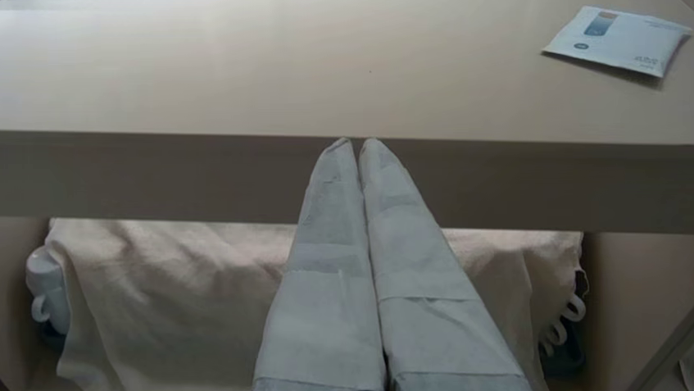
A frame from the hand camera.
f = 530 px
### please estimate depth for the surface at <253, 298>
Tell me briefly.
Approximately 71.7 cm.

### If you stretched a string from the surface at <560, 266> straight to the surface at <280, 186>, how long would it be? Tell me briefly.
Roughly 44.6 cm in a straight line.

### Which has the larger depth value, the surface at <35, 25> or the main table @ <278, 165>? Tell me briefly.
The surface at <35, 25>, I'd say.

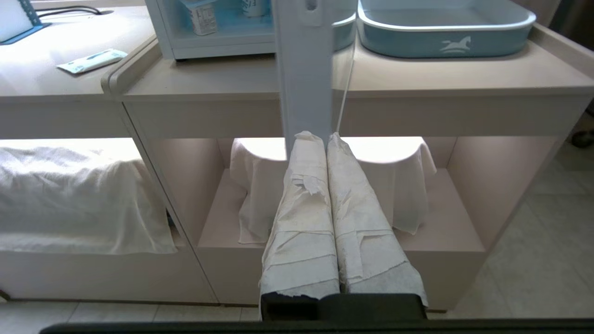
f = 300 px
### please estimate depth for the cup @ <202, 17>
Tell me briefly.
Approximately 58.4 cm.

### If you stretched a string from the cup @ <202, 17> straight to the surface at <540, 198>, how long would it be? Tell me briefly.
Roughly 168.0 cm in a straight line.

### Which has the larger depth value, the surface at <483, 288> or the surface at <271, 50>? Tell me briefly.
The surface at <483, 288>, I'd say.

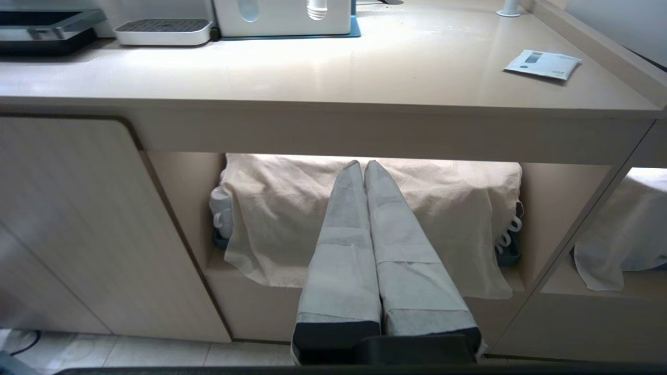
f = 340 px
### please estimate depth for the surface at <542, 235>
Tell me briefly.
Approximately 76.7 cm.

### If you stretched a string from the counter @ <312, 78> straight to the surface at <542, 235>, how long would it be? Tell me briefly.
Roughly 61.6 cm in a straight line.

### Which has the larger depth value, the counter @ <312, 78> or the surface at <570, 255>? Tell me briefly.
The surface at <570, 255>, I'd say.

